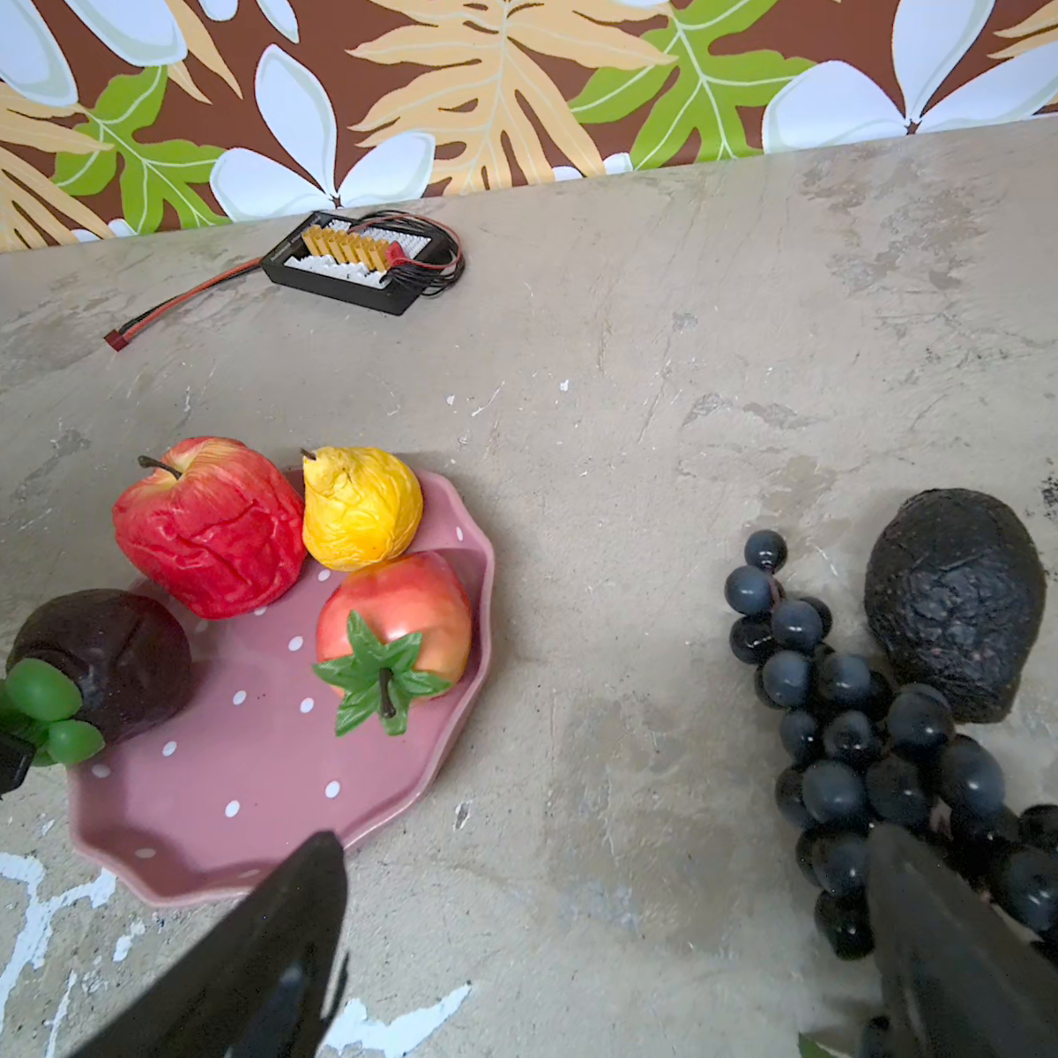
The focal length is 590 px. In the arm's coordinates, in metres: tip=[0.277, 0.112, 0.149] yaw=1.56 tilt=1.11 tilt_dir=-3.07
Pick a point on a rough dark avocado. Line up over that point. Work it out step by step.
Rough dark avocado: pixel (957, 585)
Spot straight below the gripper: (666, 938)
Error right in the picture ~ 0.108 m
Error up in the picture ~ 0.090 m
Picture right, in the arm's axes = (cos(yaw), sin(yaw)) = (cos(1.56), sin(1.56)) = (0.011, 1.000)
Picture up, in the arm's axes = (-sin(yaw), cos(yaw)) = (-1.000, 0.011)
Move = error right * picture right + error up * picture up = 0.108 * (0.011, 1.000) + 0.090 * (-1.000, 0.011) = (-0.089, 0.109) m
Goal = tip + move = (0.277, 0.112) + (-0.089, 0.109) = (0.188, 0.221) m
Length of the move = sqrt((-0.089)**2 + 0.109**2) = 0.141 m
Lined up before the move (within 0.02 m)? 0.141 >= 0.02, so no
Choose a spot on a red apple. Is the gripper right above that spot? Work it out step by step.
Red apple: pixel (210, 519)
Spot straight below the gripper: (666, 938)
Error right in the picture ~ -0.176 m
Error up in the picture ~ 0.132 m
Picture right, in the arm's axes = (cos(yaw), sin(yaw)) = (cos(1.56), sin(1.56)) = (0.011, 1.000)
Picture up, in the arm's axes = (-sin(yaw), cos(yaw)) = (-1.000, 0.011)
Move = error right * picture right + error up * picture up = -0.176 * (0.011, 1.000) + 0.132 * (-1.000, 0.011) = (-0.134, -0.175) m
Goal = tip + move = (0.277, 0.112) + (-0.134, -0.175) = (0.143, -0.063) m
Length of the move = sqrt((-0.134)**2 + (-0.175)**2) = 0.220 m
Lined up (within 0.02 m)? 0.220 >= 0.02, so no
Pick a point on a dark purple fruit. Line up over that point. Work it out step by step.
Dark purple fruit: pixel (1051, 828)
Spot straight below the gripper: (666, 938)
Error right in the picture ~ 0.113 m
Error up in the picture ~ 0.021 m
Picture right, in the arm's axes = (cos(yaw), sin(yaw)) = (cos(1.56), sin(1.56)) = (0.011, 1.000)
Picture up, in the arm's axes = (-sin(yaw), cos(yaw)) = (-1.000, 0.011)
Move = error right * picture right + error up * picture up = 0.113 * (0.011, 1.000) + 0.021 * (-1.000, 0.011) = (-0.020, 0.113) m
Goal = tip + move = (0.277, 0.112) + (-0.020, 0.113) = (0.257, 0.225) m
Length of the move = sqrt((-0.020)**2 + 0.113**2) = 0.115 m
Lined up before the move (within 0.02 m)? 0.115 >= 0.02, so no
